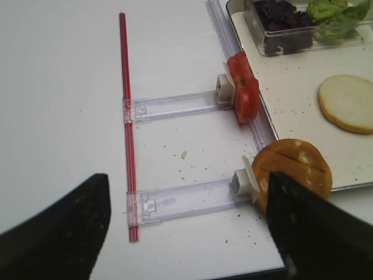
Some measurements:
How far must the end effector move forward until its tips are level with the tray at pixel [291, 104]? 11.1in
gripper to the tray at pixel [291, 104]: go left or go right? Right
